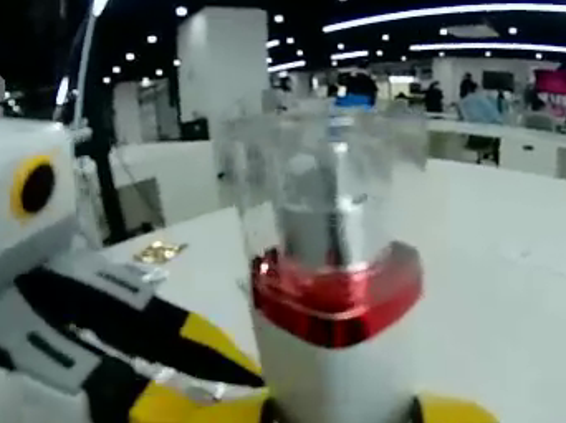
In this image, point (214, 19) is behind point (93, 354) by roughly 4.16 metres.
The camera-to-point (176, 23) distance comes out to 4.73 metres.
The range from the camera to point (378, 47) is 5.19 metres.
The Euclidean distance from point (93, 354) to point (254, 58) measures 5.06 metres.
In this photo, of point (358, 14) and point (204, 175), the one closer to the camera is point (204, 175).
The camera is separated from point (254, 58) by 4.63 metres.
